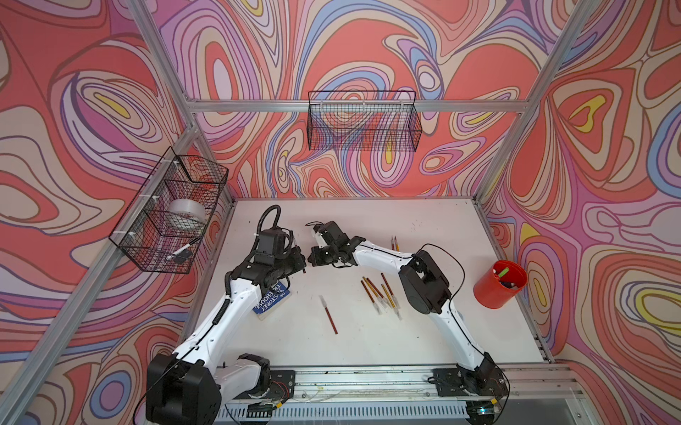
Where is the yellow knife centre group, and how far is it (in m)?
(363, 278), 0.962 m
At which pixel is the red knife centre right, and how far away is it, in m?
(397, 304), 0.900 m
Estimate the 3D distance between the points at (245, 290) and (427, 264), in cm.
40.7
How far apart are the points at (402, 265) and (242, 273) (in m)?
0.363
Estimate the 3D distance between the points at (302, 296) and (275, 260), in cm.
31.0
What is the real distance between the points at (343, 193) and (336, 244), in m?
0.503
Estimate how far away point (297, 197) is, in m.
1.258
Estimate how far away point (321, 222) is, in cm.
88.6
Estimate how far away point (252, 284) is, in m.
0.538
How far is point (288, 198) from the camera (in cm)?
125.6
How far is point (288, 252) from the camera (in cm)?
73.7
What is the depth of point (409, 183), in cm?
121.7
